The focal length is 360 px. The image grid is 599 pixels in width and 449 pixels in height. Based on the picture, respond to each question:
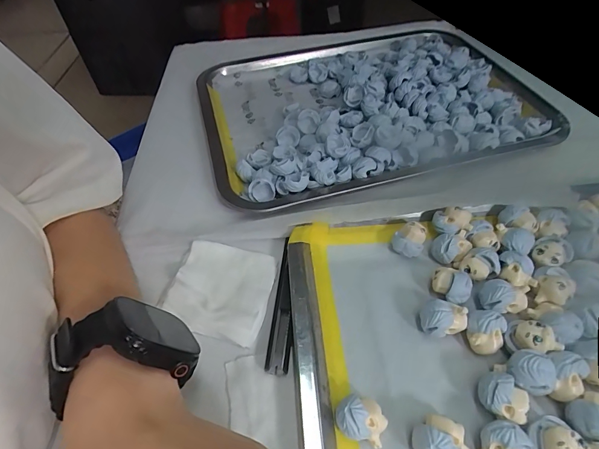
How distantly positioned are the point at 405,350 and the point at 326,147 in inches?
7.62

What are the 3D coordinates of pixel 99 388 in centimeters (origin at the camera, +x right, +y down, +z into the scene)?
(-8.8, 7.2, 15.6)

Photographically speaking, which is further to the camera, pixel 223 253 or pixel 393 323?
pixel 223 253

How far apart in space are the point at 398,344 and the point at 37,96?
28.4 centimetres

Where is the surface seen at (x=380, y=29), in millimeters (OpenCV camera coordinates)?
(135, -326, 596)

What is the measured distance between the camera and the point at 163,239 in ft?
0.978

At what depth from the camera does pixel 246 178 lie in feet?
1.108

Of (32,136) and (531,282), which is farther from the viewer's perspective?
(531,282)

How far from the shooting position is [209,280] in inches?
10.70

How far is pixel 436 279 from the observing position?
0.829ft

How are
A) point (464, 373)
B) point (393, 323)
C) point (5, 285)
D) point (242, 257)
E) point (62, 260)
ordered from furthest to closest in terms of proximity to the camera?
point (242, 257) → point (393, 323) → point (464, 373) → point (62, 260) → point (5, 285)

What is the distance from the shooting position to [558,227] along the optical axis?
0.285 m

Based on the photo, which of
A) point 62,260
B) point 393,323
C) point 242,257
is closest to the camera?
point 62,260

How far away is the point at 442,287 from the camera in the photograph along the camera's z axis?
0.820 ft

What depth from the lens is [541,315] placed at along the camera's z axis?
9.15 inches

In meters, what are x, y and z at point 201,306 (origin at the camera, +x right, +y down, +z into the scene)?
(-0.071, 0.060, 0.259)

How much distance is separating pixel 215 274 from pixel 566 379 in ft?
0.773

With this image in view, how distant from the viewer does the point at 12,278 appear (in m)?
0.168

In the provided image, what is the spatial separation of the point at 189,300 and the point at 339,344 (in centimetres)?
11.2

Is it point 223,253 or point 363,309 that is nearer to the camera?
point 363,309

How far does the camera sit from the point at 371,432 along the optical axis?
197 mm

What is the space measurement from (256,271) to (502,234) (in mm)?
197
